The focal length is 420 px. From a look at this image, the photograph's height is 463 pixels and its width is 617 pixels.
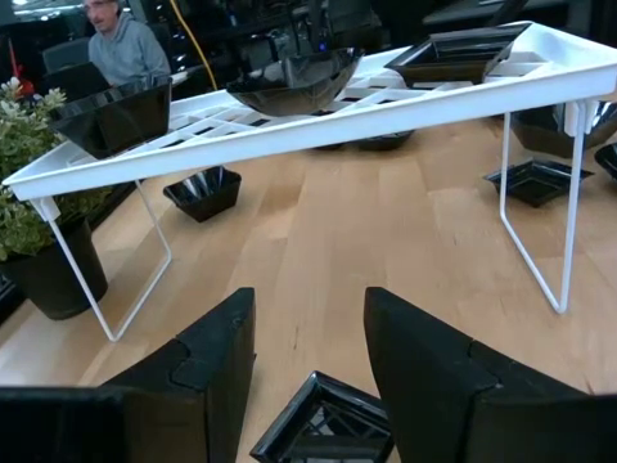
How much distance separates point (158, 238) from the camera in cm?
48.4

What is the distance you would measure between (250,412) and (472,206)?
27.8 centimetres

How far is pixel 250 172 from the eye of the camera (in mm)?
604

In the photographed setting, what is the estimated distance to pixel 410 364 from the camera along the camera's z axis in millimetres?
80

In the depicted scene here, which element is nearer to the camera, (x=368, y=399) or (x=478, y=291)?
(x=368, y=399)

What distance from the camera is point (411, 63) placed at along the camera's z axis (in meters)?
0.26

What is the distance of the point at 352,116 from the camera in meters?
0.21

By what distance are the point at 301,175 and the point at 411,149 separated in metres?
0.15

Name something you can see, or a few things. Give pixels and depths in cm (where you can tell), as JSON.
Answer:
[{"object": "tray", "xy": [370, 109], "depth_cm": 20.6}, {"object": "person", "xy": [120, 45]}, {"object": "small square plate", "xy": [325, 418], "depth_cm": 23.3}]

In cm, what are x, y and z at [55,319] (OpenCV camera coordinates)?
(-24.3, 8.5, 37.7)

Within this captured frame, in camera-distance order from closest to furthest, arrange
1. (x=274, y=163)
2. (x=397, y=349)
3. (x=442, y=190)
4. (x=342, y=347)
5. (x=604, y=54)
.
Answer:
(x=397, y=349) → (x=604, y=54) → (x=342, y=347) → (x=442, y=190) → (x=274, y=163)

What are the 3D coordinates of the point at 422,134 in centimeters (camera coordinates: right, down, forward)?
(15.6, -13.4, 59.3)

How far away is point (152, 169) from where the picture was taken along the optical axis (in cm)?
23.6

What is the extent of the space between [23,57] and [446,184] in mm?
4178

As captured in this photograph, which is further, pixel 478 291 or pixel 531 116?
pixel 531 116

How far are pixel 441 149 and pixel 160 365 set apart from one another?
522 mm

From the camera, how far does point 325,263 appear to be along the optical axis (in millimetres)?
373

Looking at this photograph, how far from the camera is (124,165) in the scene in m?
0.24
